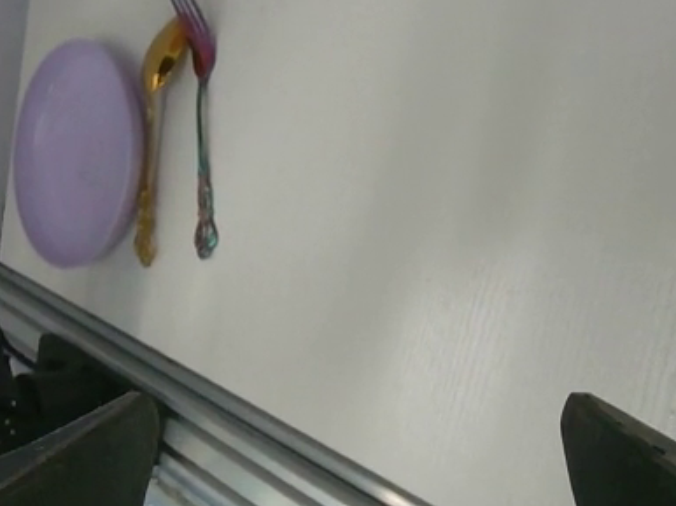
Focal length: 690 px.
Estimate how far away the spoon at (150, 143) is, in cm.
55.1
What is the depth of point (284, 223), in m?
0.474
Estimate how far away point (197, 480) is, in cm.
53.6
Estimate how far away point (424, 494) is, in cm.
40.8
